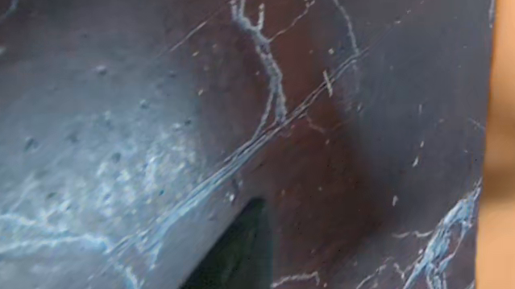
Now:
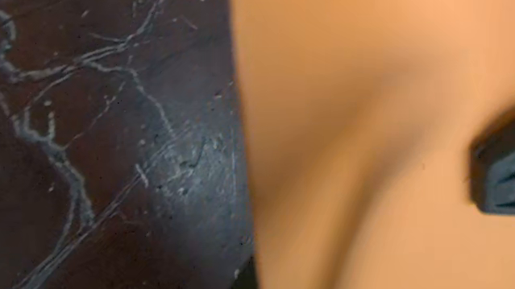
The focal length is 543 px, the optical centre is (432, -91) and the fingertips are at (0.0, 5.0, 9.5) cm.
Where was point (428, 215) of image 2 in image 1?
out of view
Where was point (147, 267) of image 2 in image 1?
[323, 174]
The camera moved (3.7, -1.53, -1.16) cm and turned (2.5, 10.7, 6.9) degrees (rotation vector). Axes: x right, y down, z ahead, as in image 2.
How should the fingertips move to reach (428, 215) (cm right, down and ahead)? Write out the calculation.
Match in image 1: out of view, so can't triangulate
Depth by eye ≈ 11.1 cm
Right of the camera ≈ -0.1 cm
Down from the camera ≈ 5.9 cm
From the fingertips = (right, down, depth) - fingertips = (-0.1, 5.9, 11.1) - (0.0, 5.0, 9.5) = (-0.1, 0.9, 1.6) cm
Between the fingers? maybe
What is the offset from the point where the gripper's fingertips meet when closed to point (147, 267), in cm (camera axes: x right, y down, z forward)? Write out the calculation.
Match in image 1: (323, 174)
Lens distortion: small
Corrected for the turn = (323, 174) rotated by (-2.5, -10.7, -6.9) degrees = (246, 238)
Disparity in x = 246 - 147 = 99 px
Pixels from centre = 246 - 432 = -186 px
Depth = (focal length · move right - pixels from centre · move ahead) / disparity = (543 · 3.7 - (-186) · (-1.16)) / 99 = (2009.1 - 215.76) / 99 = 1793.34 / 99 = 18.1 cm
Right of the camera ≈ -9.6 cm
Down from the camera ≈ 11.2 cm
From the fingertips = (right, down, depth) - fingertips = (-9.6, 11.2, 18.1) - (0.0, 5.0, 9.5) = (-9.6, 6.2, 8.6) cm
Between the fingers? no
